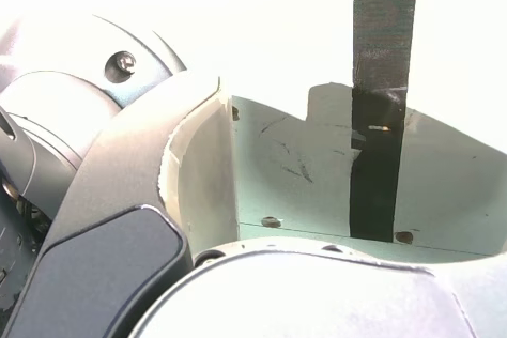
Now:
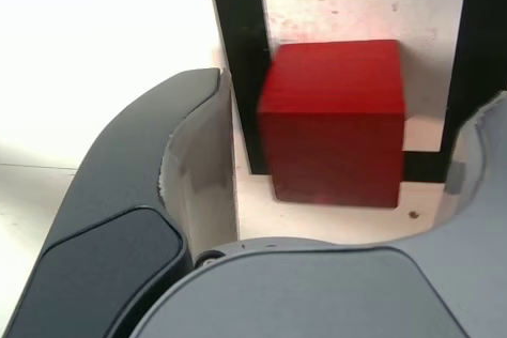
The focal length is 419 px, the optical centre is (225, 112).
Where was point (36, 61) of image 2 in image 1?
out of view
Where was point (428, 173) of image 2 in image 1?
out of view
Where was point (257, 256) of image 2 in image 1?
on the gripper
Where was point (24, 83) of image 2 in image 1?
out of view
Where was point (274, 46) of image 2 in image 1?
out of view
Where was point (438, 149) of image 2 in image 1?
out of view
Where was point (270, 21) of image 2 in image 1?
out of view
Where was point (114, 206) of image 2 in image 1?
on the gripper
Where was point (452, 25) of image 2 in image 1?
out of view
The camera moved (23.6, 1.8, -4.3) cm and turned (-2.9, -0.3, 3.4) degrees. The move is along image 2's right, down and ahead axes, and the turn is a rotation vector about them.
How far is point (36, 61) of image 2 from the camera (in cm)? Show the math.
In image 1: out of view, so can't triangulate
Estimated depth ≈ 18.8 cm
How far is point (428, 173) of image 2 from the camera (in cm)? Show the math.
In image 1: out of view, so can't triangulate
Estimated depth ≈ 17.2 cm
